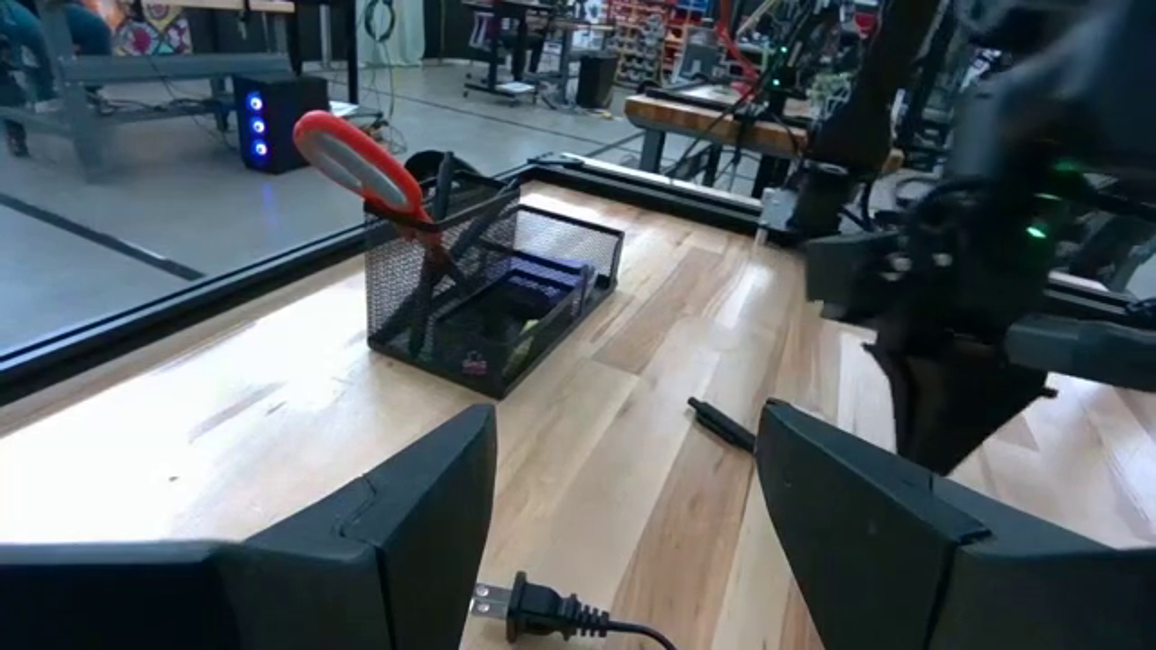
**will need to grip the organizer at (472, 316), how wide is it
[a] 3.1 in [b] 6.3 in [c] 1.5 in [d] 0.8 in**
[b]

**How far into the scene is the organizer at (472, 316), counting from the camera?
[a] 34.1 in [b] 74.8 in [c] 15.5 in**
[c]

